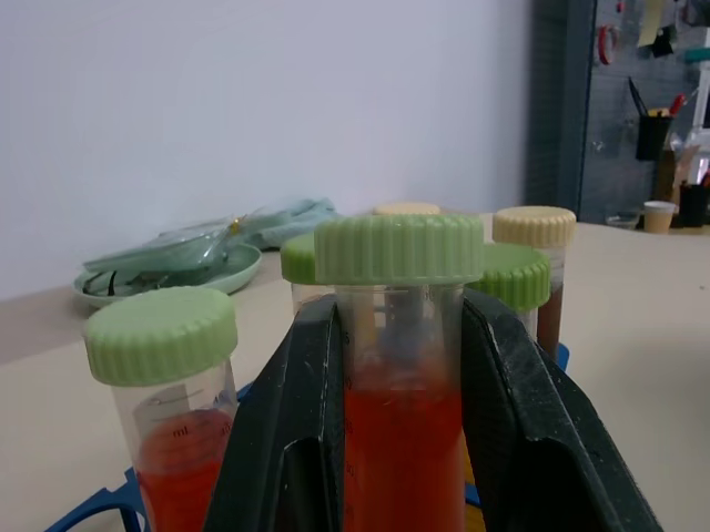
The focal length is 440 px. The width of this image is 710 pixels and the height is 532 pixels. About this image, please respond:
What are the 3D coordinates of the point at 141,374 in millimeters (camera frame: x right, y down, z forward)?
(-50, 25, 102)

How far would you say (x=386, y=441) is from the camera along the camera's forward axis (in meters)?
0.085

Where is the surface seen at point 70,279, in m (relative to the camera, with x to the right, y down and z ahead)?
(-0.352, 0.015, 0.536)

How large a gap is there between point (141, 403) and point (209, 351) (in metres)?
0.026

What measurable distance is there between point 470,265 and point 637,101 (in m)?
1.357

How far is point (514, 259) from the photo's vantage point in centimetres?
13.9

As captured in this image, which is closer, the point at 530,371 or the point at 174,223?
the point at 530,371

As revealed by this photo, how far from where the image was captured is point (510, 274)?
0.129 metres

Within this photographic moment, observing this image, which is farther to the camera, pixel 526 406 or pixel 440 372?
pixel 440 372

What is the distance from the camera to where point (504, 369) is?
0.067 meters

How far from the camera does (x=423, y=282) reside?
0.077m

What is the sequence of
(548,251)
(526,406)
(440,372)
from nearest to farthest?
(526,406) < (440,372) < (548,251)

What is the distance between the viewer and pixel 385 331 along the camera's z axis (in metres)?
0.081

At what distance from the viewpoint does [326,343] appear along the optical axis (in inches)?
2.96

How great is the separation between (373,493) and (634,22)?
4.440 feet

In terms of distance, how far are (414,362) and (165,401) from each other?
0.068 metres

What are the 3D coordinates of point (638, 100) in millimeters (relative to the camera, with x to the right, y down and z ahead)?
(736, -439, 1146)

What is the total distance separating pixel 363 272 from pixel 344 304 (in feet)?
0.034

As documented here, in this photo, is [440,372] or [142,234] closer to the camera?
[440,372]

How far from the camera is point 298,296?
15.4 centimetres

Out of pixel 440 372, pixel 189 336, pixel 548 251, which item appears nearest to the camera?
pixel 440 372

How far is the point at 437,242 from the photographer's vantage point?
76mm
